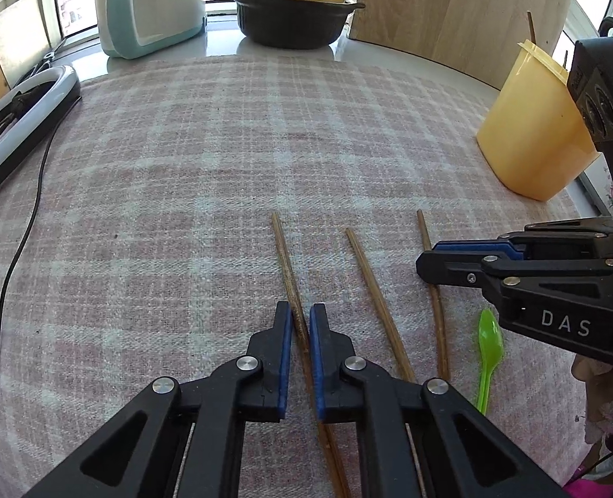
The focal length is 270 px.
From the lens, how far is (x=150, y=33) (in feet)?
0.691

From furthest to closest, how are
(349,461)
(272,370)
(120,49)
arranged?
(120,49) > (349,461) > (272,370)

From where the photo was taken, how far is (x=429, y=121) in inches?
9.55

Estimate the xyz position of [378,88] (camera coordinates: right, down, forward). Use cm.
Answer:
(8.2, -17.8, 25.5)

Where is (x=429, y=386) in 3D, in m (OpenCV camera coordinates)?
(0.037, 0.041, 0.066)

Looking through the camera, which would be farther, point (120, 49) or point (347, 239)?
point (120, 49)

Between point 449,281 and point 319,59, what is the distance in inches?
11.48

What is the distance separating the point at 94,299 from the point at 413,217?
20.3 cm

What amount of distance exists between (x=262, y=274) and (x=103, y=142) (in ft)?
0.570

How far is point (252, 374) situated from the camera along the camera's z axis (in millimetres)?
74

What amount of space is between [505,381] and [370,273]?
0.412 feet

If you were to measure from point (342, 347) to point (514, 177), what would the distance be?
25.1cm

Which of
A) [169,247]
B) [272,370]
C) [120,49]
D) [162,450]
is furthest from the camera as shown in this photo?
[120,49]

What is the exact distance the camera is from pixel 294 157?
0.178 m

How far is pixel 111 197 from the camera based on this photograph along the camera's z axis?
0.456 ft

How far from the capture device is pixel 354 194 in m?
0.172

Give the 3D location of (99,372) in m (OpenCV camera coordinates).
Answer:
(-0.103, 0.063, 0.095)

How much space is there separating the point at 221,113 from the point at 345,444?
9.37 inches

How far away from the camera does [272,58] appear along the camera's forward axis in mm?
253

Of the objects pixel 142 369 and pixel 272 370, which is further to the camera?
pixel 142 369

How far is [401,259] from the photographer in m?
0.155

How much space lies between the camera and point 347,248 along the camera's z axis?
15.2 centimetres

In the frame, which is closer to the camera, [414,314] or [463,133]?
[414,314]
